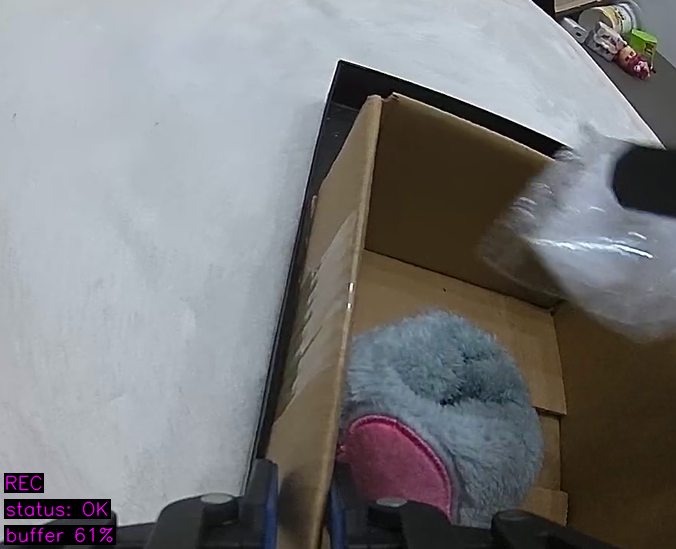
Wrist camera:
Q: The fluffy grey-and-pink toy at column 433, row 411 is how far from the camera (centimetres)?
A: 17.4
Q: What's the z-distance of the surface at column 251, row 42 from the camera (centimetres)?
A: 41.8
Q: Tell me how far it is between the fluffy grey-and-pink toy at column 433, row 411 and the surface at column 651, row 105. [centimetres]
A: 73.3
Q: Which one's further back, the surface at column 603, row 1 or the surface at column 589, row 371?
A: surface at column 603, row 1
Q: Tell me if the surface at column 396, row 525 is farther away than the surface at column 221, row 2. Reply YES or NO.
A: NO.
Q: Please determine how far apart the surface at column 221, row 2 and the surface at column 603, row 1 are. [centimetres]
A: 68.1
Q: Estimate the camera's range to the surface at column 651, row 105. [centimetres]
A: 69.8
